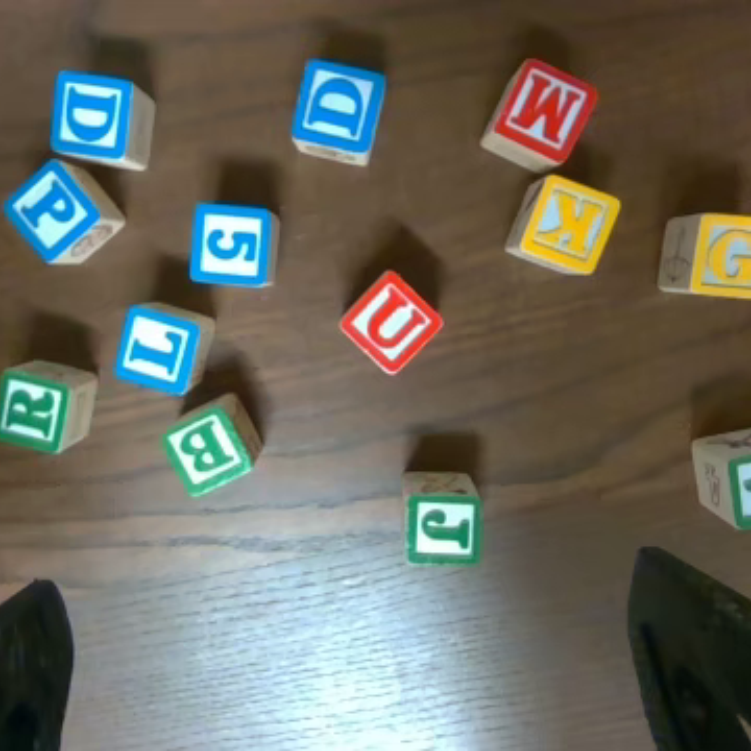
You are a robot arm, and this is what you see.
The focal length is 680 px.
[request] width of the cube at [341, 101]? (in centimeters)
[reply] 3.1 centimeters
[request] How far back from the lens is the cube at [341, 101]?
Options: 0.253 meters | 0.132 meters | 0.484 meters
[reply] 0.253 meters
